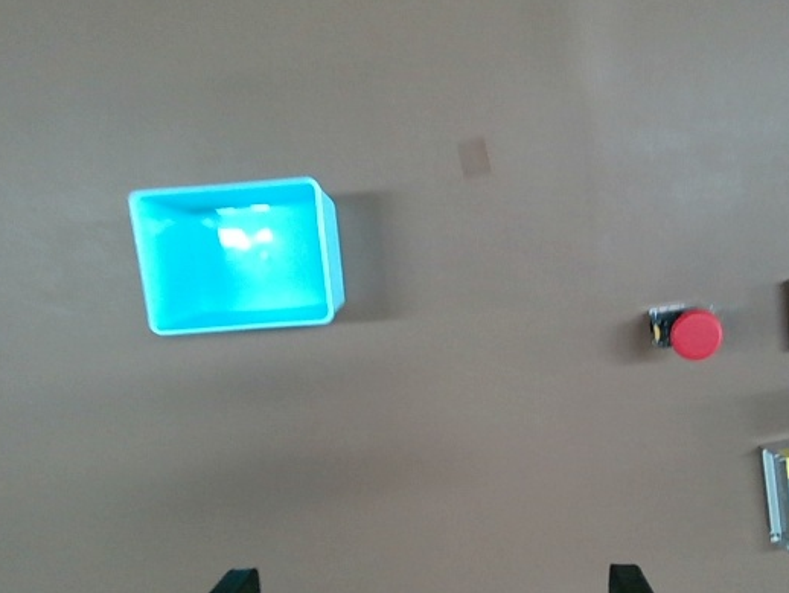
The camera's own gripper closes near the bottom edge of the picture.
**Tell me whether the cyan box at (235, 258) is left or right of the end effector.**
Left

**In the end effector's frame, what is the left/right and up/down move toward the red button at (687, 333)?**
Right: 17 centimetres; up: 6 centimetres

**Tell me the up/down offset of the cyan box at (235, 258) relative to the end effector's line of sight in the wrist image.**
Up: 12 centimetres

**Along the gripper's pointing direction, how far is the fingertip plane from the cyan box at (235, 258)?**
36 centimetres

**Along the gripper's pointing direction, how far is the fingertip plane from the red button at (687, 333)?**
29 centimetres

